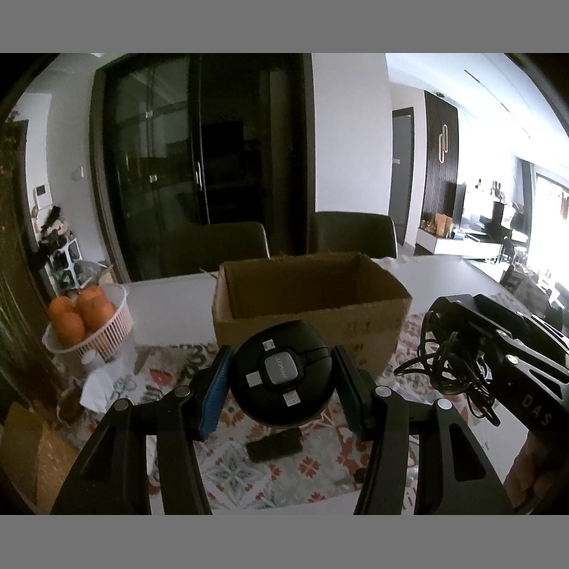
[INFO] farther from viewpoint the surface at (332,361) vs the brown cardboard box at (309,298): the brown cardboard box at (309,298)
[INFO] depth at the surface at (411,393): 274mm
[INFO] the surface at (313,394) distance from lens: 89mm
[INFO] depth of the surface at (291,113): 1157mm
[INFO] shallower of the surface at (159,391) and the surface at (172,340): the surface at (159,391)
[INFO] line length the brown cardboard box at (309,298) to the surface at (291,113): 1514mm
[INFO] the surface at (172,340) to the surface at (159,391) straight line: 154mm
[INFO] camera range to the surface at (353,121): 1041mm
